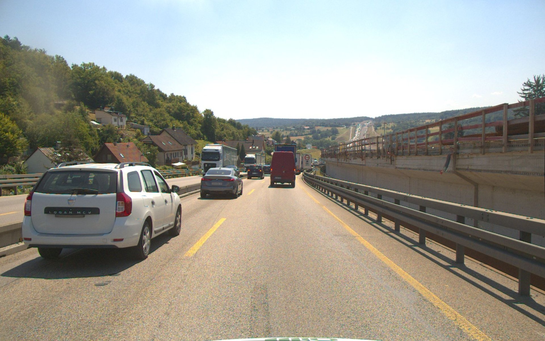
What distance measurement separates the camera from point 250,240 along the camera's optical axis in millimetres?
9693

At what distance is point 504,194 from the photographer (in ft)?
63.1

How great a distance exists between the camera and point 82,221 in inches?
242

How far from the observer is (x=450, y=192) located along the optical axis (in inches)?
966

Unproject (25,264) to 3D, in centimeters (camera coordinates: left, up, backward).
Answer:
(388, -143, -707)

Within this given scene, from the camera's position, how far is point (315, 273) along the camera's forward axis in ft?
22.0

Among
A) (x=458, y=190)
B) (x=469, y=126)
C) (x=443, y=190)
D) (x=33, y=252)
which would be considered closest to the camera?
(x=33, y=252)

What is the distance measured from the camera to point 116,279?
6199 mm

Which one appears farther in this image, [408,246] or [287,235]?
[287,235]

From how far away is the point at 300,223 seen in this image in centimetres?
1287

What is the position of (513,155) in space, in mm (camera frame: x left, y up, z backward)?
(-8492, 409, -16463)

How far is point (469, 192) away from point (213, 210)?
1309 centimetres

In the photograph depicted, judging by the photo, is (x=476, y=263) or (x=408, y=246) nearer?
(x=476, y=263)

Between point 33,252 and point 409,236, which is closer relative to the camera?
point 33,252

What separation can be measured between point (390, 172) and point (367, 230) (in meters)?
24.6

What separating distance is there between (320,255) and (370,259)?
0.88 meters

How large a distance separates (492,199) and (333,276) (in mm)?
16133

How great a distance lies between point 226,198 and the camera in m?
22.1

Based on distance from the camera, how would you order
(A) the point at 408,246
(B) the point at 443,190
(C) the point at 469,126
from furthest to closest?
(B) the point at 443,190
(C) the point at 469,126
(A) the point at 408,246

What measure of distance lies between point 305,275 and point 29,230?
12.5 ft

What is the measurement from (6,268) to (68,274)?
3.88 ft

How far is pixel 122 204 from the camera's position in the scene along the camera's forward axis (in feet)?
21.1

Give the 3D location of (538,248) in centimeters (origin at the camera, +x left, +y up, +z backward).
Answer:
(-288, -85, -504)
